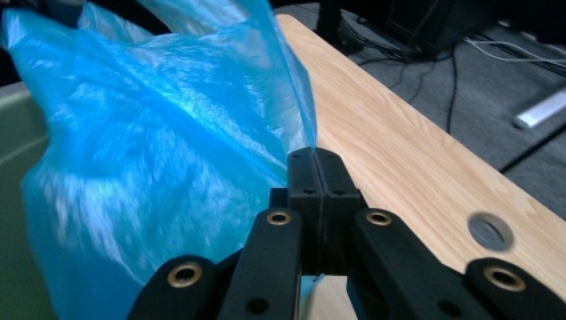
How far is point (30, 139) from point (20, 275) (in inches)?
3.66

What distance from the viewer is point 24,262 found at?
0.197 meters

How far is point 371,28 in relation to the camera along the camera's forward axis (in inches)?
64.02

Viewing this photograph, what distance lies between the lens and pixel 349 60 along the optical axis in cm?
53.1

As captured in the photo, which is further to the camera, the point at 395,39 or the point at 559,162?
the point at 395,39

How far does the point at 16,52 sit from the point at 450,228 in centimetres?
41.0

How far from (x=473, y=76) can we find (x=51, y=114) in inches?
69.63

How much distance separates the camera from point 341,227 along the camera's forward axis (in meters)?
0.079

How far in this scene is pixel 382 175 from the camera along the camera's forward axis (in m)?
0.379

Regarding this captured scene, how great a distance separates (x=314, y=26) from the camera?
1.565 metres

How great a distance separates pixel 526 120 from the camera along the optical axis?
124.5 centimetres

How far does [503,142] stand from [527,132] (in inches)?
5.56

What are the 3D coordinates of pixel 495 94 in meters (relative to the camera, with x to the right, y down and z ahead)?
(1.038, -0.320, 1.400)

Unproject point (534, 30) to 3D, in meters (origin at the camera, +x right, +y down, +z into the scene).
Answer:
(1.434, -0.739, 1.642)

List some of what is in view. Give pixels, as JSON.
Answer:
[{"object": "bag", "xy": [154, 134]}]

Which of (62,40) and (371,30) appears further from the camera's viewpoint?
(371,30)

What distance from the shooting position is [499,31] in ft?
5.651

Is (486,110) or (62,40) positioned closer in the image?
(62,40)
